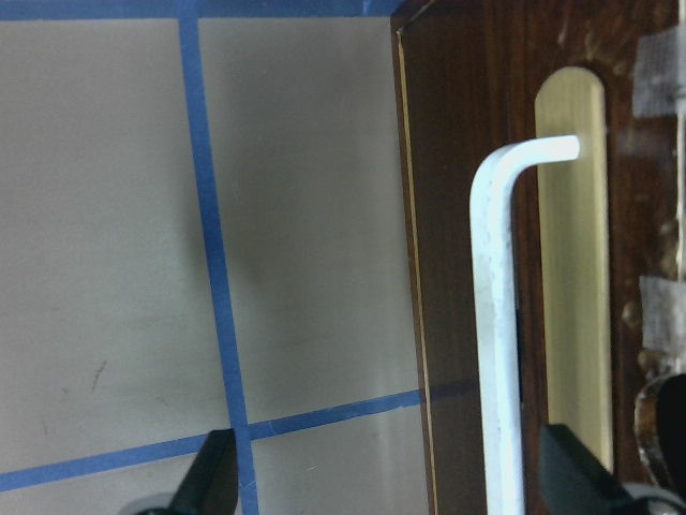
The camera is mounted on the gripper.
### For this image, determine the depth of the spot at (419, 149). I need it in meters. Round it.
The spot at (419, 149) sits about 0.28 m away.

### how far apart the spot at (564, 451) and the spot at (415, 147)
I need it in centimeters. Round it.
Close to 20 cm.

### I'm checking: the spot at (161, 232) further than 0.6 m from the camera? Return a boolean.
False

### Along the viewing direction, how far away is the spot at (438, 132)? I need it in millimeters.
Close to 255 mm.

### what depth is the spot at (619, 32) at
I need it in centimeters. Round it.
Approximately 14 cm.

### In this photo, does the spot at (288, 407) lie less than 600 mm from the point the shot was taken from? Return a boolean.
True

